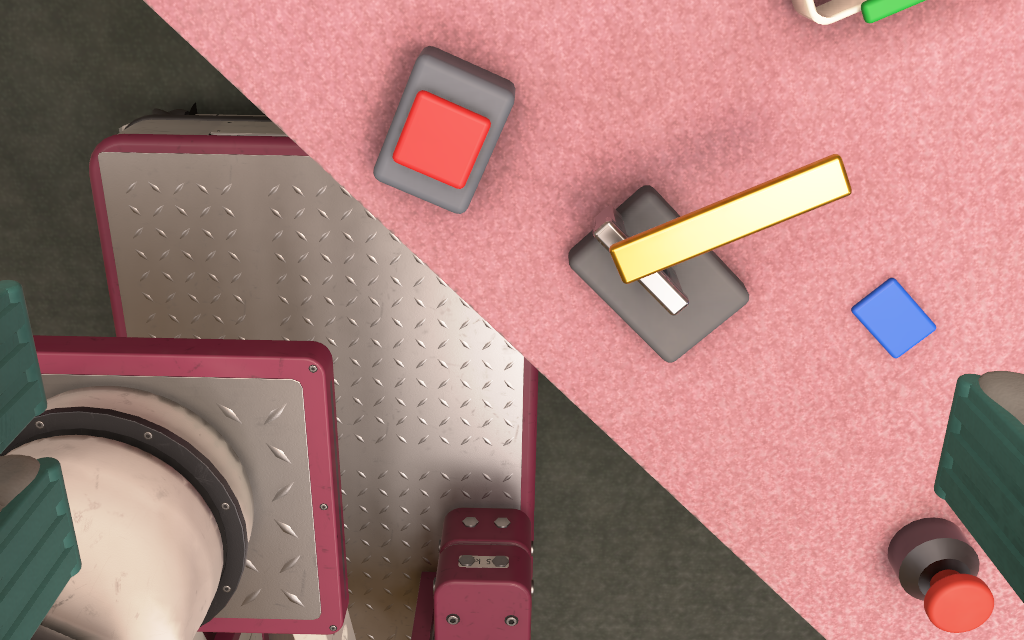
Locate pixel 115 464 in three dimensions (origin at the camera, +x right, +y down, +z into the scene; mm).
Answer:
(-214, 78, 526)

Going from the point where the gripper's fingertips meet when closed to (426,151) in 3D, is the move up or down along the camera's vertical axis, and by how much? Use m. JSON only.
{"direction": "up", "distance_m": 0.111}

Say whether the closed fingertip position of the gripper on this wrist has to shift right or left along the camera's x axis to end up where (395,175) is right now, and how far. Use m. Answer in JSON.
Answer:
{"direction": "left", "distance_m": 0.066}

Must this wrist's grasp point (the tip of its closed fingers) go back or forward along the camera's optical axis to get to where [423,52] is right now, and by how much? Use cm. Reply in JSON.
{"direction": "forward", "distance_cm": 41.7}

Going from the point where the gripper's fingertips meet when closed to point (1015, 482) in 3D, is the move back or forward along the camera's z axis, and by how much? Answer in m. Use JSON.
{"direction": "back", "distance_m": 0.018}

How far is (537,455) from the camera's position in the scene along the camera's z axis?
1567 mm

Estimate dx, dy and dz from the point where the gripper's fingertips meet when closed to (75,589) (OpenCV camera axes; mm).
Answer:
(-216, 119, 353)

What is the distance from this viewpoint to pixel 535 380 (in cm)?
124.6

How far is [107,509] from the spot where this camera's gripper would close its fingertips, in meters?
0.439

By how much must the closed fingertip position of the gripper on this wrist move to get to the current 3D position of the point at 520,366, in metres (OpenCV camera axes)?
(0.012, 0.044, 1.101)

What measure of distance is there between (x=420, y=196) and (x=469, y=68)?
7.9cm

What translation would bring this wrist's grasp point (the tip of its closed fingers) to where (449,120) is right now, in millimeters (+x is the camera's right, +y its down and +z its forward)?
(-34, -127, 413)

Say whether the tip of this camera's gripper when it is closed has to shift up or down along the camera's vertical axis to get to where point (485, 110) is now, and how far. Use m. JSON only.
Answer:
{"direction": "up", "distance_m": 0.133}

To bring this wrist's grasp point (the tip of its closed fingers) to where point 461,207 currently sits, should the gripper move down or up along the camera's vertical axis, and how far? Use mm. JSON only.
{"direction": "up", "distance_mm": 81}

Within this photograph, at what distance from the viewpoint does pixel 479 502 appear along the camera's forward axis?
4.327 ft

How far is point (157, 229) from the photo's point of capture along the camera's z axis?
1.166 metres

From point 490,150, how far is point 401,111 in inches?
2.17

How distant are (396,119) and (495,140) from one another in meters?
0.058

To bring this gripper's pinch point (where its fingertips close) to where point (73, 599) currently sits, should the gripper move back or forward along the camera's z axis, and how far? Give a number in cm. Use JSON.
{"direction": "forward", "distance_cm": 35.0}

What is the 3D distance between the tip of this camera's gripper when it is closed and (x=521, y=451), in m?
1.164
